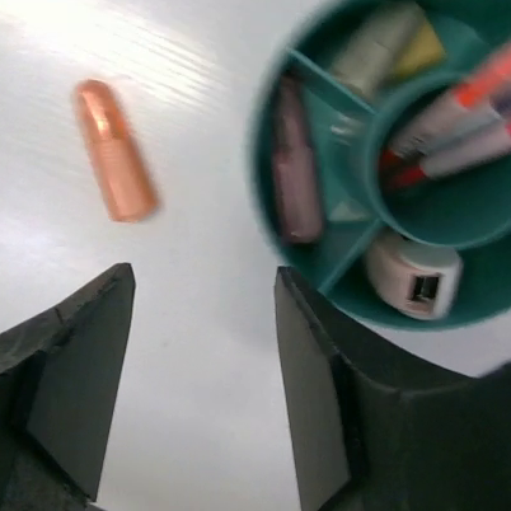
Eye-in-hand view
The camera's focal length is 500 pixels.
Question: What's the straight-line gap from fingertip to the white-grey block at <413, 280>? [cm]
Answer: 11.2 cm

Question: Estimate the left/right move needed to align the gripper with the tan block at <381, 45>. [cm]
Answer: Right 7.7 cm

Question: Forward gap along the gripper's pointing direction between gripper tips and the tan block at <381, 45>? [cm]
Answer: 12.0 cm

